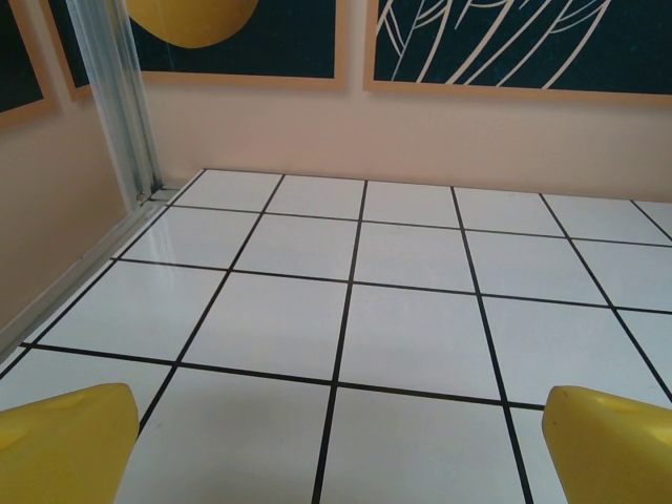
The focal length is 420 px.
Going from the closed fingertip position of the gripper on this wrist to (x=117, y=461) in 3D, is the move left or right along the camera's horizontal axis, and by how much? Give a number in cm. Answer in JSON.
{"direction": "left", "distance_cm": 4.8}

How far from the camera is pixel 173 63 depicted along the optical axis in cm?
45.0

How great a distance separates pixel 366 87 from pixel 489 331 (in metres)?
0.29

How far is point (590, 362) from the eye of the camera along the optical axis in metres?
0.27

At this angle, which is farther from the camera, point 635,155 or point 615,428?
point 635,155

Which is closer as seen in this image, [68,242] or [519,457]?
[519,457]

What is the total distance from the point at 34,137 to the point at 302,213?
24.8cm

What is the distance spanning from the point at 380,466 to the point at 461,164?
0.36m

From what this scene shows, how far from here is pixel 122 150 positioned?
1.556ft

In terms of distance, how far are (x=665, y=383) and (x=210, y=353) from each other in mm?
282

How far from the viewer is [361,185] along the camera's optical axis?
48.2cm

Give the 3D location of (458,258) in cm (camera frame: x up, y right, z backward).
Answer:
(-0.4, 10.8, -36.1)

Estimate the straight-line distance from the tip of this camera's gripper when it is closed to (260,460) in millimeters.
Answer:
138

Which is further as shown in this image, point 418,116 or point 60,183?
point 418,116

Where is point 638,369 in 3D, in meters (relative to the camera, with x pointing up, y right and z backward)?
(-0.073, 0.193, -0.260)

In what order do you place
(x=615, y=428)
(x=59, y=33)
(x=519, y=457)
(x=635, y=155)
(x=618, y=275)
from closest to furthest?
(x=615, y=428), (x=519, y=457), (x=618, y=275), (x=59, y=33), (x=635, y=155)

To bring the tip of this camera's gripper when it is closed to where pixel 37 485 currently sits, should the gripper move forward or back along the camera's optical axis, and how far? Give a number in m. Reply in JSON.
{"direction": "back", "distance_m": 0.028}

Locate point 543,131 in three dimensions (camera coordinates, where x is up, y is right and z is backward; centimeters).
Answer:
(13.2, 22.5, -44.3)

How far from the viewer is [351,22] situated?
0.41 meters

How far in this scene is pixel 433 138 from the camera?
0.46 metres

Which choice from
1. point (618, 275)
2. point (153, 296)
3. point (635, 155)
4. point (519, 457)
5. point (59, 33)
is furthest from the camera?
point (635, 155)

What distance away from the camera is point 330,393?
241mm

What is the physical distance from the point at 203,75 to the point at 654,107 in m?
0.47

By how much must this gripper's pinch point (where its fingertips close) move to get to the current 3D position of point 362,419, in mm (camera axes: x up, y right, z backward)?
(-57, 14, -134)

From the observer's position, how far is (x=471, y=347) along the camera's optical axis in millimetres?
274

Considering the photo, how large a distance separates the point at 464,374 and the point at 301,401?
10.1cm

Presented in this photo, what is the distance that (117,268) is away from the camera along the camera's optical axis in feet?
1.11
